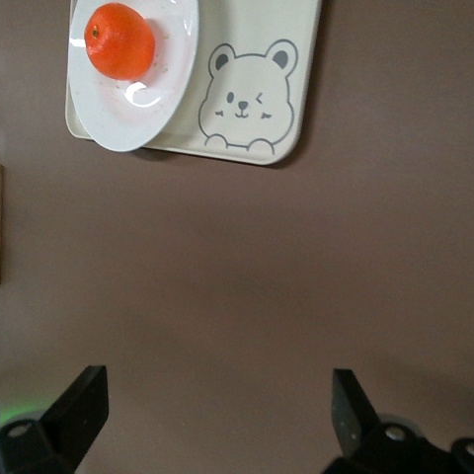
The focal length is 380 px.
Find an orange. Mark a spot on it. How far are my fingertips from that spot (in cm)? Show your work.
Where the fingertips would meet: pixel (223, 377), depth ≈ 16.4 cm
Orange: pixel (118, 35), depth ≈ 39.0 cm
Forward = object depth - fingertip depth = 39.0 - 16.4 = 22.6 cm
Right of the fingertips ≈ -12.3 cm
Down from the fingertips ≈ -26.9 cm
Distance = √(forward² + right² + down²) = √(22.6² + (-12.3)² + (-26.9)²) = 37.2 cm
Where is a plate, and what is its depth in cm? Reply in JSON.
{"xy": [121, 114], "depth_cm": 46.7}
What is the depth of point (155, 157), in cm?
45.7
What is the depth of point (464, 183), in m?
0.268
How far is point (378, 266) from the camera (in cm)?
30.9
